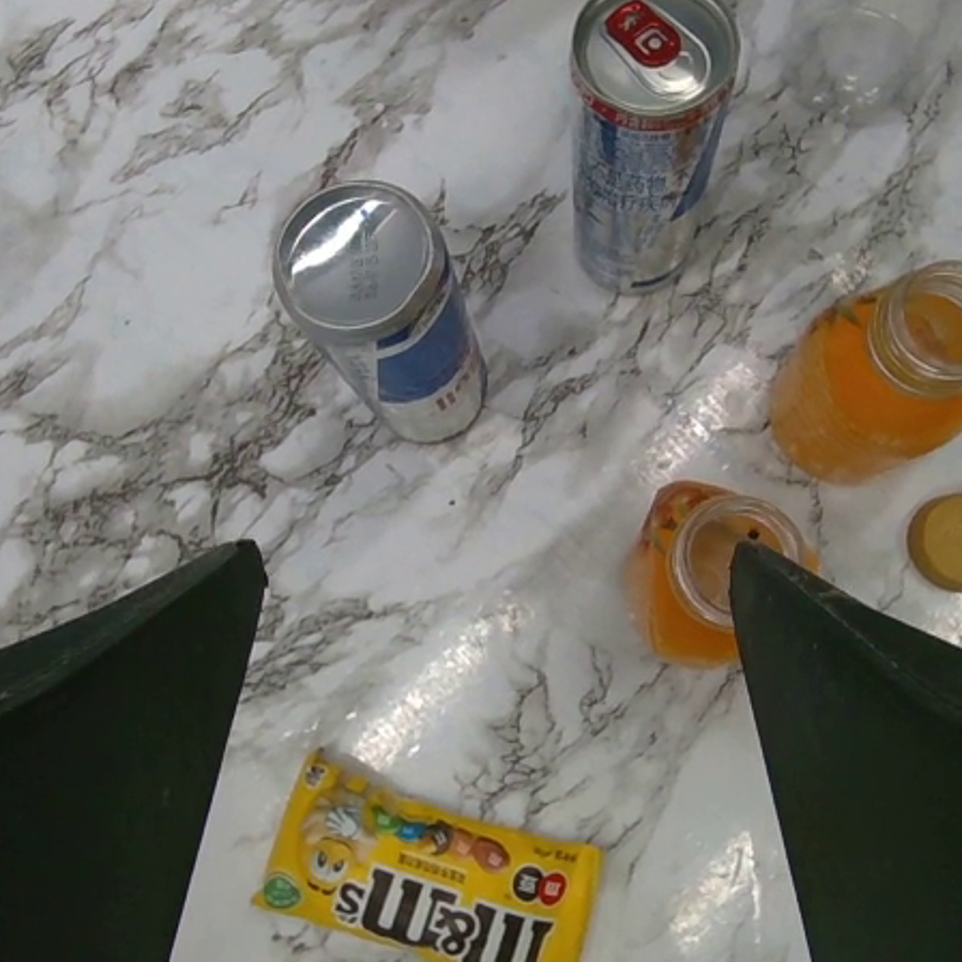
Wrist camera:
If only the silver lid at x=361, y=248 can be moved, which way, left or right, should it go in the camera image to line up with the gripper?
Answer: right
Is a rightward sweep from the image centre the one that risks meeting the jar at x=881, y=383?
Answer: yes
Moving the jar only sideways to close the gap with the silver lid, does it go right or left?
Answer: left
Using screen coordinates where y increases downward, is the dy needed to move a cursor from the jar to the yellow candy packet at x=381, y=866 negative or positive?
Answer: positive
